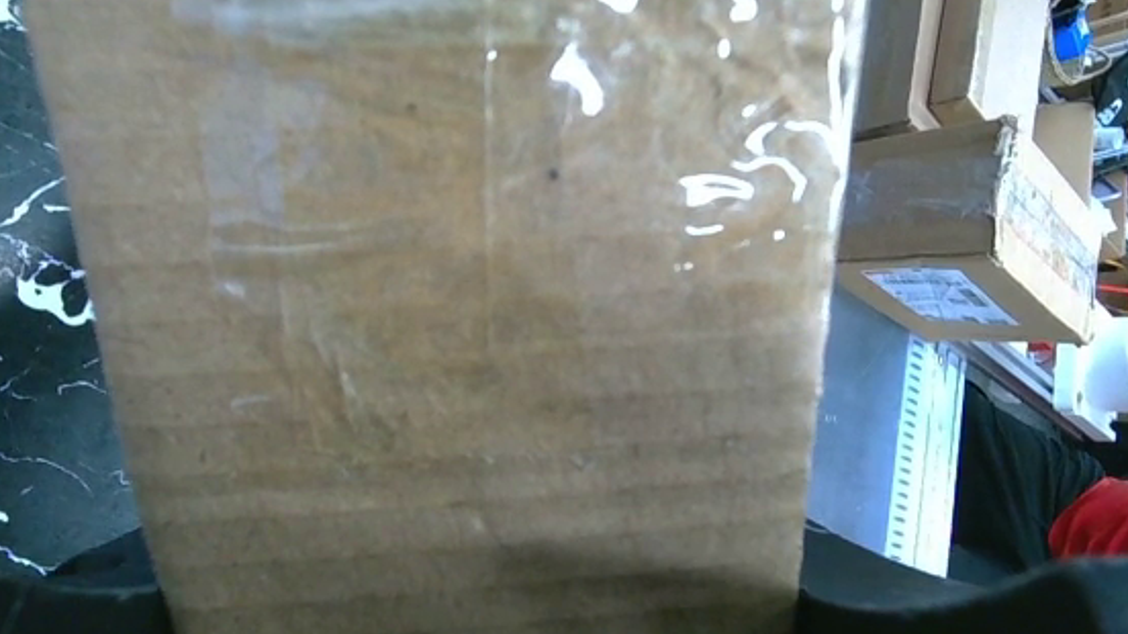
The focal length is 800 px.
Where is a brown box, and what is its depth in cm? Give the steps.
Position in the image: (456, 225)
Edge pixels: (104, 356), (819, 353)
Apparent span = √((819 − 104)² + (356 − 353)²) = 715 px
Physical span ≈ 5.5 cm
Distance from the camera = focal length × physical span / apparent span = 800 × 5.5 / 715 = 6.2 cm
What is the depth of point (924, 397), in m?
0.76
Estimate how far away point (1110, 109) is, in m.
2.67
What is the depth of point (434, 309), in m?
0.06
